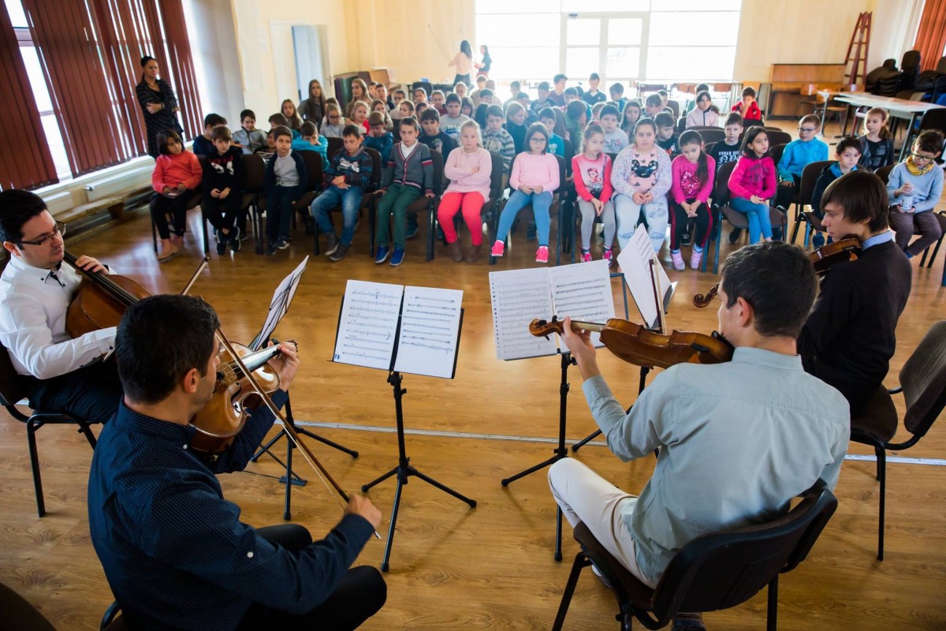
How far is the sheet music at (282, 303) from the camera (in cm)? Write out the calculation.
Edge pixels: (304, 257), (262, 348)
Physical span ≈ 34.3 cm
Span in pixels = √((304 − 262)² + (348 − 257)²) = 100 px
Focal length ≈ 590 px
Distance from the camera = focal length × physical span ÷ span in pixels = 590 × 34.3 ÷ 100 = 202.4 cm
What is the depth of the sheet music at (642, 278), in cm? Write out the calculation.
Edge pixels: (627, 242), (665, 329)
Physical span ≈ 32.9 cm
Span in pixels = √((665 − 627)² + (329 − 242)²) = 95 px
Distance from the camera = focal length × physical span ÷ span in pixels = 590 × 32.9 ÷ 95 = 204.3 cm
